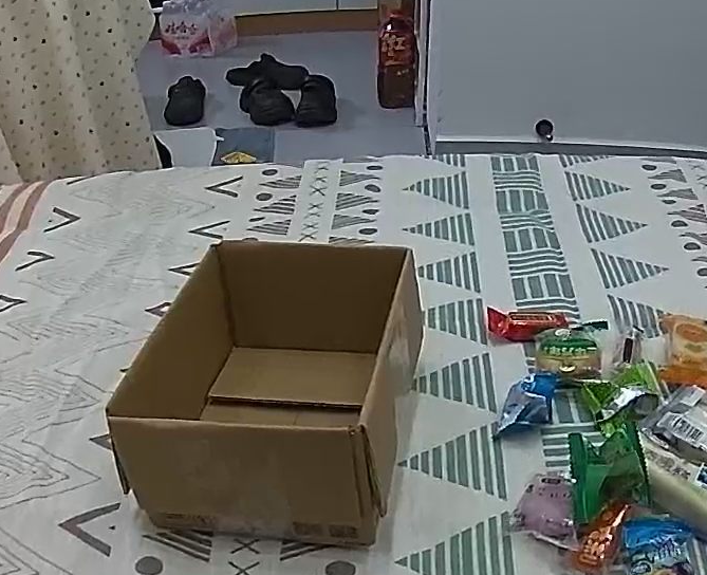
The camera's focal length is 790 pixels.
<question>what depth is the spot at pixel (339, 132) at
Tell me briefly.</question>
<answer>2.08 meters from the camera.</answer>
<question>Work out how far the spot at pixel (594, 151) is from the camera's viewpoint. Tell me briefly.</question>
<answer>Somewhere near 1.83 meters.</answer>
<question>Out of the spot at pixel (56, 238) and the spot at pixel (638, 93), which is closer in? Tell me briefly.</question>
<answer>That's the spot at pixel (56, 238).</answer>
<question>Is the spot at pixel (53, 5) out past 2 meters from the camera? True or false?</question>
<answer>False.</answer>
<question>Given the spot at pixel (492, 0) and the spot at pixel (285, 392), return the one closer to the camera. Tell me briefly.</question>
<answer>The nearer one is the spot at pixel (285, 392).</answer>
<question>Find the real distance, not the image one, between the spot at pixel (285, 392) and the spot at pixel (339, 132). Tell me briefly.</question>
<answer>approx 1.60 meters</answer>
